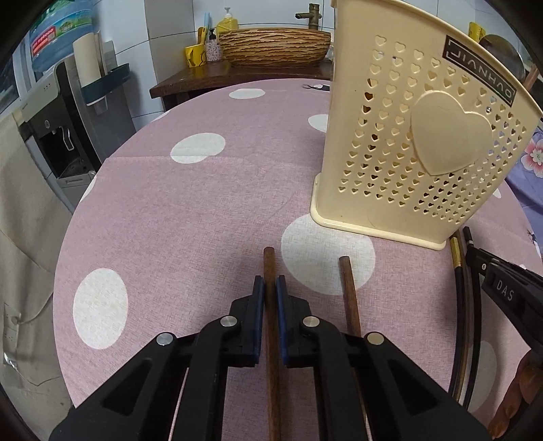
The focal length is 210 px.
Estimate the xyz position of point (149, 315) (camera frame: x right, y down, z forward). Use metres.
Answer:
(-0.083, 0.060, 0.115)

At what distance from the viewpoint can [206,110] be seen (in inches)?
11.70

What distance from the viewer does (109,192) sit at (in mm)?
187

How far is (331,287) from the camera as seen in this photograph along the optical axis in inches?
5.09

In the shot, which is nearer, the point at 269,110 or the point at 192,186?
the point at 192,186

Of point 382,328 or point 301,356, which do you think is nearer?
point 301,356

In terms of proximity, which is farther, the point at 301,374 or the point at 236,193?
the point at 236,193

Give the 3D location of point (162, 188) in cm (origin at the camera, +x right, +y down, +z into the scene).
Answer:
(-10.8, -4.0, 18.6)

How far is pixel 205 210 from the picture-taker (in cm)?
16.8

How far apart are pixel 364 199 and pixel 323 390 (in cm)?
11.6

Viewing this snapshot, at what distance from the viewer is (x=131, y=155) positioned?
22.9 cm

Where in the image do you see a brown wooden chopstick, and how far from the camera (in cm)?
(271,339), 10.9 cm

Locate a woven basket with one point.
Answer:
(273,46)

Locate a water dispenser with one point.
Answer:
[54,135]

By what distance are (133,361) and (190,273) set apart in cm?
8.7

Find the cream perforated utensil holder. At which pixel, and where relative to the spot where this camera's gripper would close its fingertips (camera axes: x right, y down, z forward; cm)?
(417, 145), offset (7.7, -7.8, -4.8)

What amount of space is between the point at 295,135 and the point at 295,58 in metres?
0.452

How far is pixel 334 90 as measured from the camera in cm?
8.1

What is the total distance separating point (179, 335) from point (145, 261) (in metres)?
0.065

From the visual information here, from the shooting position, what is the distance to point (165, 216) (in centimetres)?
16.4

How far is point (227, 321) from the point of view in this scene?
0.256ft
